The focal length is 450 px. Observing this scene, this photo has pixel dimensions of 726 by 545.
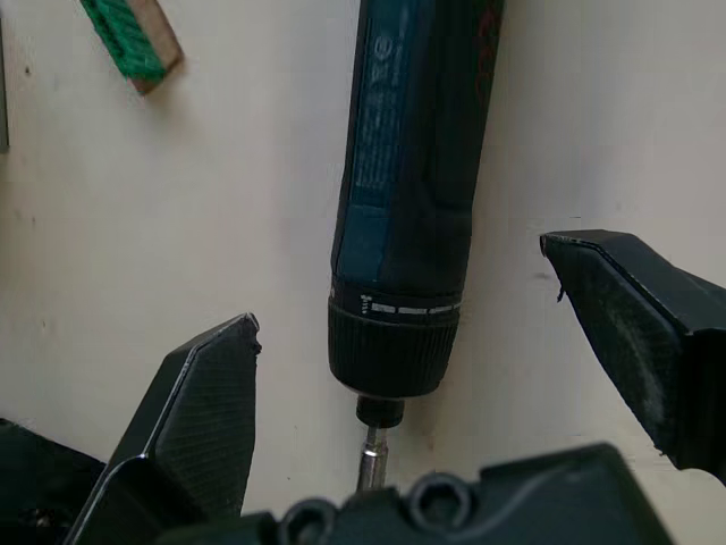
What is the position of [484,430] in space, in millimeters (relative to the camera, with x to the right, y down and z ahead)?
(43, 57, 158)

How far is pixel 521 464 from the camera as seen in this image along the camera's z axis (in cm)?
5.8

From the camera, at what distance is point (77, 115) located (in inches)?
7.99

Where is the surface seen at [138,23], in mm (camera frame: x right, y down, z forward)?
(-91, -100, 177)

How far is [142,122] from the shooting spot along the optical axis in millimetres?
190

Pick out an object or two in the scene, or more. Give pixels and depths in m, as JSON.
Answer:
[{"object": "screwdriver", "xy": [414, 170], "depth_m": 0.120}]

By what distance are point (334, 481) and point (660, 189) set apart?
0.16m

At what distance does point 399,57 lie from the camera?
114mm

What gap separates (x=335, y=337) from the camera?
136 mm

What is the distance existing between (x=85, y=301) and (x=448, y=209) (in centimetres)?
19.3

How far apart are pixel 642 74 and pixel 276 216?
0.13 metres

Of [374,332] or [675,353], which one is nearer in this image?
[675,353]

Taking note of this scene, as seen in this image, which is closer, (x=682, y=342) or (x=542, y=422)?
(x=682, y=342)

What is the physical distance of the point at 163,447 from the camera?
0.06 meters

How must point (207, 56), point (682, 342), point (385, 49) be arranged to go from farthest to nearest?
1. point (207, 56)
2. point (385, 49)
3. point (682, 342)

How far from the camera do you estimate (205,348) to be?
83mm

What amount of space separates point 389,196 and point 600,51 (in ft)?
0.25

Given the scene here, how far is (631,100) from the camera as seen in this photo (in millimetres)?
126
